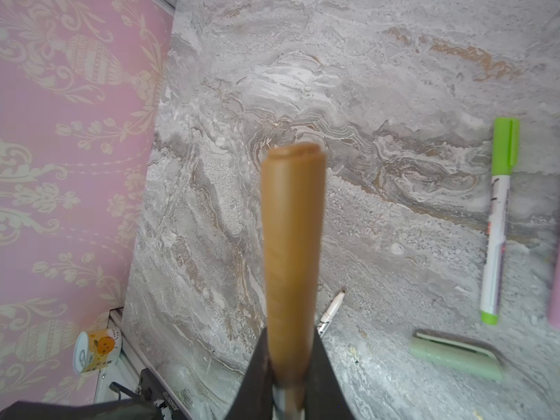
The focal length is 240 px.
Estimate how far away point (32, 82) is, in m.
0.427
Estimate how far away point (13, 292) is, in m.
0.449
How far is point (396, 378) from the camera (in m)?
0.205
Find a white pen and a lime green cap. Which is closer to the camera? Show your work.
White pen: at (332, 309), depth ≈ 23.7 cm
Lime green cap: at (507, 126), depth ≈ 16.9 cm
Compare the depths: 16.9 < 23.7
Closer to the camera: lime green cap
